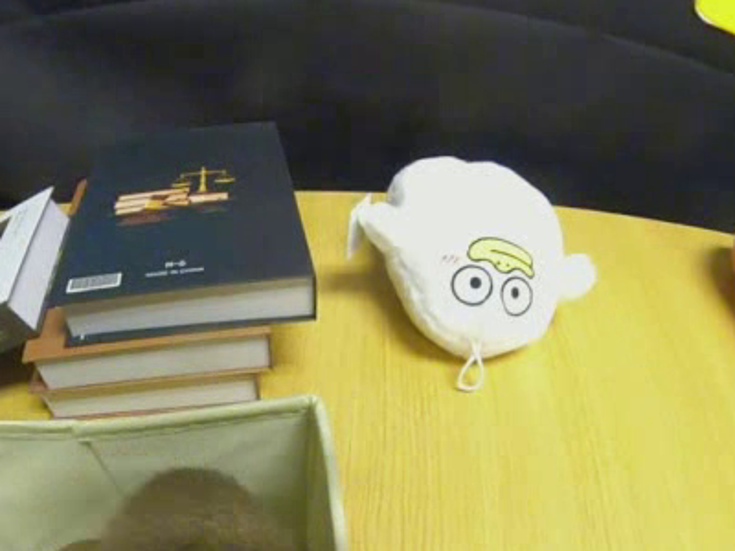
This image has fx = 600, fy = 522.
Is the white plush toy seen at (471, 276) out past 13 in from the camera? Yep
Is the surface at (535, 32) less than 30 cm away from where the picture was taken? Nope
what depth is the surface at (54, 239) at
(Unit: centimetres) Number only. 45.2
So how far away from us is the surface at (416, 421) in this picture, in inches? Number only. 16.6
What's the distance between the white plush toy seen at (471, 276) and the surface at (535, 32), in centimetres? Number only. 45.8
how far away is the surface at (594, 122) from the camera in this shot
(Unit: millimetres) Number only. 765
